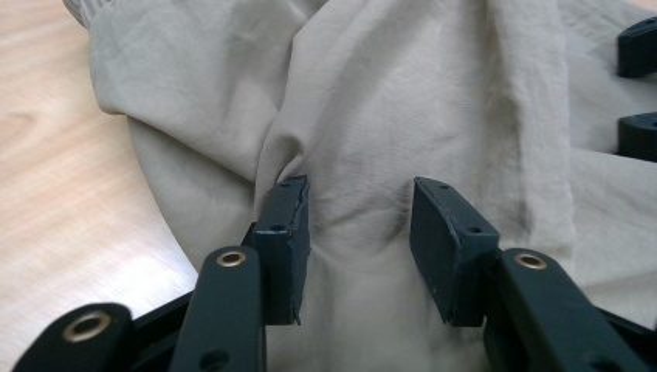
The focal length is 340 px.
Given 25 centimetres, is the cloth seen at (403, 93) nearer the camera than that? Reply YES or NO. YES.
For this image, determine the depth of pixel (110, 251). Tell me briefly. Close to 10.5 centimetres.
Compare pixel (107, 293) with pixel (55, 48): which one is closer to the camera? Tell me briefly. Pixel (107, 293) is in front.
